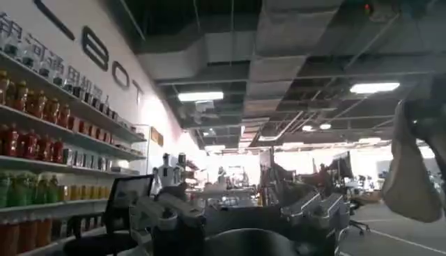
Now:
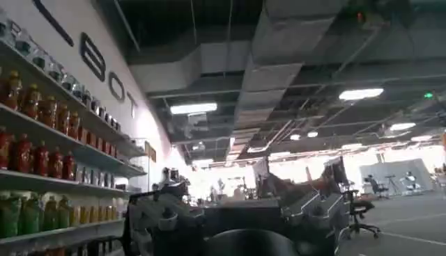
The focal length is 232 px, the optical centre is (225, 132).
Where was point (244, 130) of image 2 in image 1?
[254, 119]
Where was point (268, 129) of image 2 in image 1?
[279, 118]
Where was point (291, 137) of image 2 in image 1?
[303, 128]
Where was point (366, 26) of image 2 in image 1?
[373, 18]
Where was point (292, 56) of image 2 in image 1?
[294, 48]
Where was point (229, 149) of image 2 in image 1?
[240, 136]
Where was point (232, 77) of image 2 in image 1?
[239, 66]
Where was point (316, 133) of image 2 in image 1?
[329, 126]
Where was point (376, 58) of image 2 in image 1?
[392, 50]
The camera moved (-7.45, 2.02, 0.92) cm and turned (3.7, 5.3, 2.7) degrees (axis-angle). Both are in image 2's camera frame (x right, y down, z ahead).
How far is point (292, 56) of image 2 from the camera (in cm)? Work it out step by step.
Match in image 1: (294, 48)
Lens distortion: small
Without the rotation = (294, 48) rotated by (-3.7, -5.3, -2.7) degrees = (267, 64)
Shift in x = 267 - 292 = -25 px
Pixels from centre = 267 - 225 = 42 px
Depth = (focal length * move right - pixels from centre * move ahead) / shift = (232 * (-7.45) - 42 * 0.92) / (-25) = (-1728.4 - 38.64) / (-25) = -1767.04 / (-25) = 70.7 cm
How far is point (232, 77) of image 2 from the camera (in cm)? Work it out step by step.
Match in image 1: (239, 66)
Lens distortion: small
Without the rotation = (239, 66) rotated by (-3.7, -5.3, -2.7) degrees = (215, 82)
Shift in x = 215 - 232 = -17 px
Pixels from centre = 215 - 225 = -10 px
Depth = (focal length * move right - pixels from centre * move ahead) / shift = (232 * (-7.45) - (-10) * 0.92) / (-17) = (-1728.4 - (-9.2)) / (-17) = -1719.2 / (-17) = 101.1 cm
